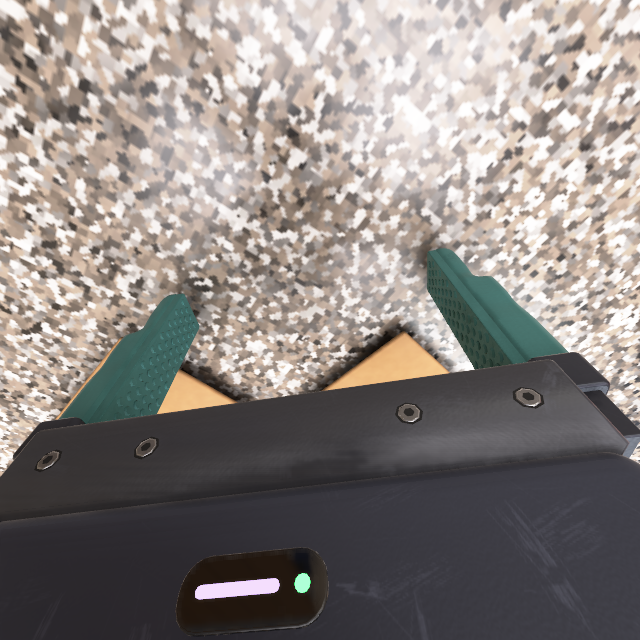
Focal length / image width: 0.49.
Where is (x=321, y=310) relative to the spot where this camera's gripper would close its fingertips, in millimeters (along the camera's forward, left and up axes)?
(15, -7, -9)

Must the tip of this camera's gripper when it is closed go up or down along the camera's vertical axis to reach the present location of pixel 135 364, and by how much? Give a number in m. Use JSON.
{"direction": "down", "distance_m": 0.029}

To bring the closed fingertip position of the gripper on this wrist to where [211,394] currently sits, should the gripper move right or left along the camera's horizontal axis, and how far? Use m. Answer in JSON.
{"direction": "left", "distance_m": 0.055}

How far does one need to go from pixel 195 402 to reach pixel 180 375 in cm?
2.2

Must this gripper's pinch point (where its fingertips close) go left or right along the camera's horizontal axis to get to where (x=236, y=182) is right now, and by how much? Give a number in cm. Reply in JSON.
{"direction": "left", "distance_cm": 2.7}

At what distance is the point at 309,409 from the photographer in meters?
0.06

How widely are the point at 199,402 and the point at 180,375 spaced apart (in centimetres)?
2.2

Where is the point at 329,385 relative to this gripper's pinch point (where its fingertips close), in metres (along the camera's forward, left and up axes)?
(0.032, -0.012, -0.051)

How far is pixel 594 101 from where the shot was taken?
0.389 feet

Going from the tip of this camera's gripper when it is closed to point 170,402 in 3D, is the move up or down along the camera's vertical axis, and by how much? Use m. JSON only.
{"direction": "down", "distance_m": 0.061}

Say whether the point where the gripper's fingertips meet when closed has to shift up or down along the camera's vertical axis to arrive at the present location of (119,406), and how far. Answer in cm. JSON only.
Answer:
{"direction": "down", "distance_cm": 4.0}

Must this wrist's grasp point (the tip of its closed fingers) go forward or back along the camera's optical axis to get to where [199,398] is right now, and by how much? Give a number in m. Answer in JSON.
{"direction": "forward", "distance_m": 0.034}

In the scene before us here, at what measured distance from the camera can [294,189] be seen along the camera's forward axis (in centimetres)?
13.4

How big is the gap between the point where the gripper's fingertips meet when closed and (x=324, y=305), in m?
0.02

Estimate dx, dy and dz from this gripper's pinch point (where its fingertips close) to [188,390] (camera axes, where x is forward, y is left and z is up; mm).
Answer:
(30, 67, -53)

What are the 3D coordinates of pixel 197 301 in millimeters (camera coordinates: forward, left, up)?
(163, 61, 9)

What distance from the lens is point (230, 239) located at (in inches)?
5.71

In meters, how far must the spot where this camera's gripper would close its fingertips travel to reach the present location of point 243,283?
0.03

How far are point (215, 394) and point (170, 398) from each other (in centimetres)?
2.6

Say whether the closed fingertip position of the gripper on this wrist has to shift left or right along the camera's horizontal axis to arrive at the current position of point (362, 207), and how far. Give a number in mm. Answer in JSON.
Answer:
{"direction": "right", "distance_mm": 24}
